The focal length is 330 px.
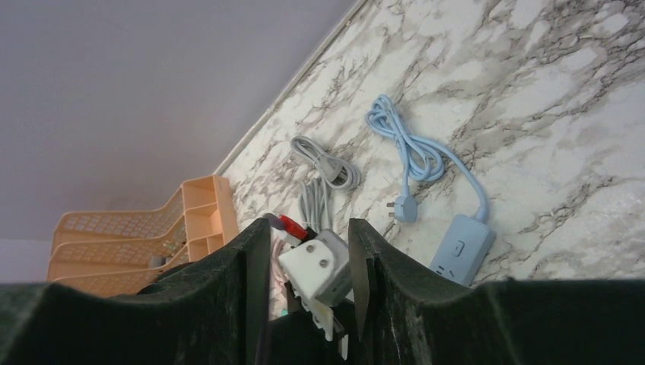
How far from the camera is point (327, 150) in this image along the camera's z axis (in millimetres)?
604

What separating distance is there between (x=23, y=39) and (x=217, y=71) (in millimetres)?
297

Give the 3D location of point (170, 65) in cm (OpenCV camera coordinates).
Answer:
(-29.3, -22.7, 62.2)

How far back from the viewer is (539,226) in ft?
1.166

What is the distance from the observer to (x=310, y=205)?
22.26 inches

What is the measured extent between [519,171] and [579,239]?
9.2 cm

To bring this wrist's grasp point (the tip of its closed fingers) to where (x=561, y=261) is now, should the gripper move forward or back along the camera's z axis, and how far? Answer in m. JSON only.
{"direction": "forward", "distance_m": 0.186}

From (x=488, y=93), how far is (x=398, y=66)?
0.164 m

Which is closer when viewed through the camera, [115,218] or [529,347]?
[529,347]

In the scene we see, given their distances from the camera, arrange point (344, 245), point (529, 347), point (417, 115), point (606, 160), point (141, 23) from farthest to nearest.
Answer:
point (141, 23) > point (417, 115) > point (606, 160) > point (344, 245) > point (529, 347)

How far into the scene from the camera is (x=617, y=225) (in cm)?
31.3

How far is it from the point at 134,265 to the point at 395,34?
2.669 ft

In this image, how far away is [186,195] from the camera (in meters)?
0.766

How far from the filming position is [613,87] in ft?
1.116

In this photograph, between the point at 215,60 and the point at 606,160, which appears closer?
the point at 606,160

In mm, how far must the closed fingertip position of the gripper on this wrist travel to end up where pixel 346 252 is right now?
82

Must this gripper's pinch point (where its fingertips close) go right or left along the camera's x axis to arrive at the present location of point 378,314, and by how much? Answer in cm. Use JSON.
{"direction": "right", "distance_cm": 2.0}

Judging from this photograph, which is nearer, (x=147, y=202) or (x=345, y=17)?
(x=345, y=17)

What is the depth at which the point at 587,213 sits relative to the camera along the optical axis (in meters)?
0.330

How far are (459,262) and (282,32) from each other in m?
0.538

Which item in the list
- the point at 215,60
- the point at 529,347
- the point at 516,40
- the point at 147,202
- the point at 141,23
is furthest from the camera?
the point at 147,202

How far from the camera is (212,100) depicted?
2.341ft

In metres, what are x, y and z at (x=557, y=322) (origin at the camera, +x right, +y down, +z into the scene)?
(0.023, 0.014, 0.032)

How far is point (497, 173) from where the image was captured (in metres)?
0.397

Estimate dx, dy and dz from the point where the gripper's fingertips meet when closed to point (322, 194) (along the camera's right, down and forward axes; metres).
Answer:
(0.003, -0.002, 0.422)

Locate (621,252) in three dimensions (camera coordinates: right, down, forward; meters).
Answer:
(0.279, 0.063, 0.306)

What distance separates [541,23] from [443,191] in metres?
0.239
